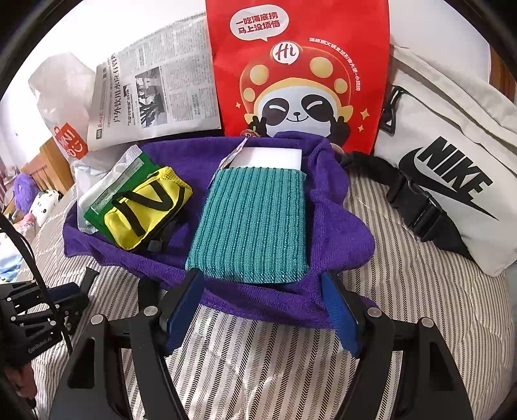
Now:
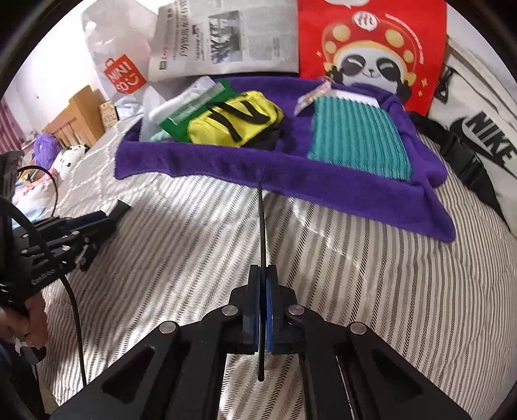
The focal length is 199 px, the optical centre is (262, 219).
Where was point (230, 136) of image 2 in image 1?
[132, 232]
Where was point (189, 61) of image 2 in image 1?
[122, 127]
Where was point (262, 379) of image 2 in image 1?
out of view
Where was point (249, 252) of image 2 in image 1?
hidden
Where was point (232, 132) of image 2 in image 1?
[135, 227]
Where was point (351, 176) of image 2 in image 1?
[219, 289]
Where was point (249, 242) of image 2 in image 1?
hidden
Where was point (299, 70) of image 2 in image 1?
[222, 125]
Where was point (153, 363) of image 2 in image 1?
on the gripper
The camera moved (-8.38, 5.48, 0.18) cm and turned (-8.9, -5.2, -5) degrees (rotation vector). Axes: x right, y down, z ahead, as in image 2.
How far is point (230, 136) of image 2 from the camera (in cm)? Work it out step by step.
In image 1: (132, 232)
Lens distortion: too large to triangulate
Depth by eye ≈ 17.8 cm
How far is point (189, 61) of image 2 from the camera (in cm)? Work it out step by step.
In image 1: (122, 127)
Lens distortion: too large to triangulate
Depth by eye ≈ 25.6 cm
